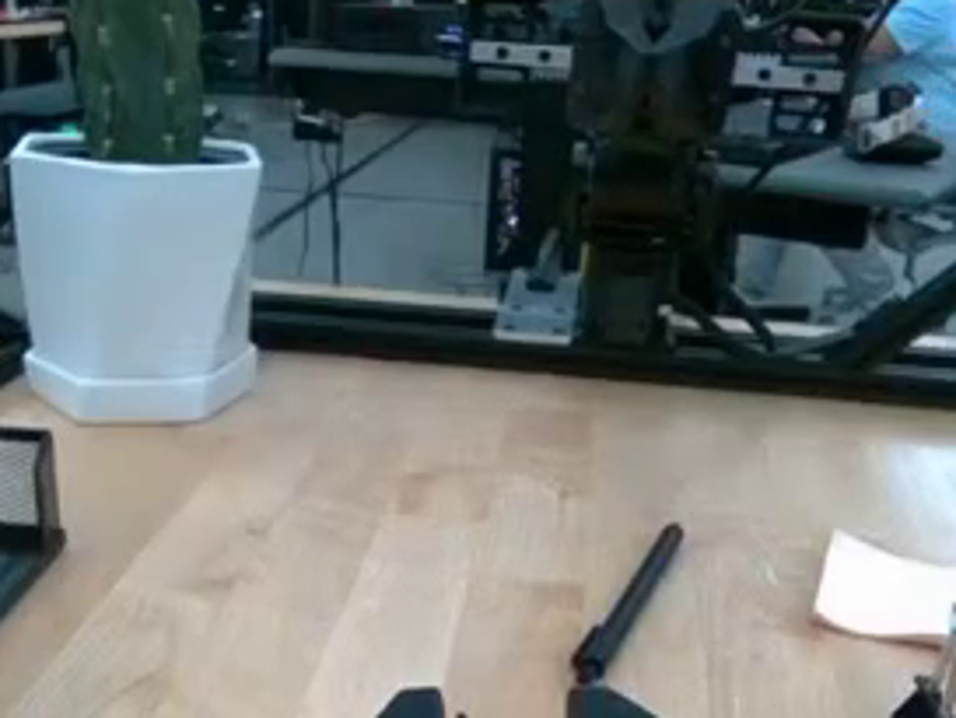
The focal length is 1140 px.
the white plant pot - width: 11.9 cm.
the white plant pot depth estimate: 57.1 cm.
